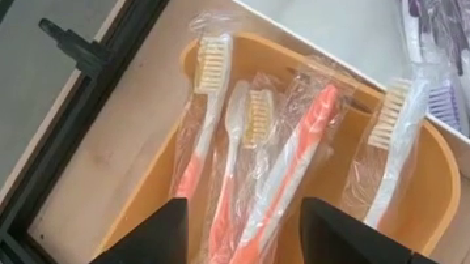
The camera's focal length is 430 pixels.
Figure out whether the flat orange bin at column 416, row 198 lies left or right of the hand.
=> right
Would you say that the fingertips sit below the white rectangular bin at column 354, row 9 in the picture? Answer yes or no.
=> yes
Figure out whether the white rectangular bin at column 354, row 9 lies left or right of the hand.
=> right
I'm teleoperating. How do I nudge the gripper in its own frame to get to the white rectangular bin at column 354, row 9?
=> 3.1in to the right, 1.7in up, 7.2in forward
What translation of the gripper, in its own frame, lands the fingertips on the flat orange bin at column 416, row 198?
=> 2.8in to the right, 0.9in down, 2.1in forward
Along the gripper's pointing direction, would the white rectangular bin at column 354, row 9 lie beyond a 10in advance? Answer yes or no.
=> no
